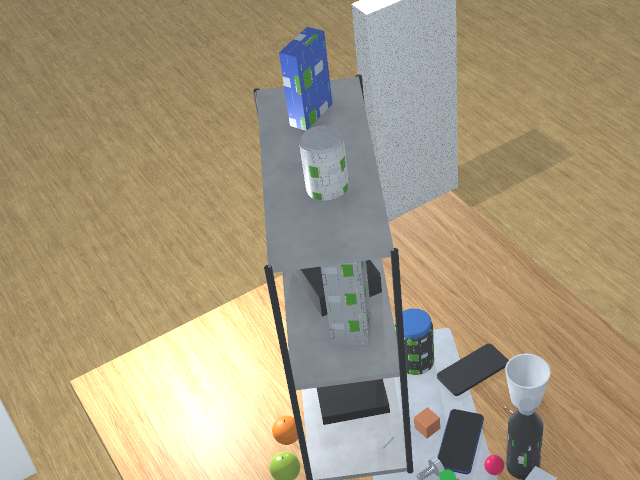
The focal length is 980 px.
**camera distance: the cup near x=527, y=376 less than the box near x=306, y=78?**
no

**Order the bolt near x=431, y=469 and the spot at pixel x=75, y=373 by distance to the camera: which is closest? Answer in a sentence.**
Of the bolt near x=431, y=469 and the spot at pixel x=75, y=373, the lower depth value goes to the bolt near x=431, y=469.

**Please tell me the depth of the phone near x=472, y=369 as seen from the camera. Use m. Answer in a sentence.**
The phone near x=472, y=369 appears at a camera distance of 2.15 meters.

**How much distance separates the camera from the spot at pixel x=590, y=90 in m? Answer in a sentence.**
The distance from the camera to the spot at pixel x=590, y=90 is 4.01 meters.

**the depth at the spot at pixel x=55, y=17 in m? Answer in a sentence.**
In this image, the depth of the spot at pixel x=55, y=17 is roughly 4.91 meters.

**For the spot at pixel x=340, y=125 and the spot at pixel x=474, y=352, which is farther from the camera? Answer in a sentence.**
Of the spot at pixel x=340, y=125 and the spot at pixel x=474, y=352, the more remote from the camera is the spot at pixel x=474, y=352.

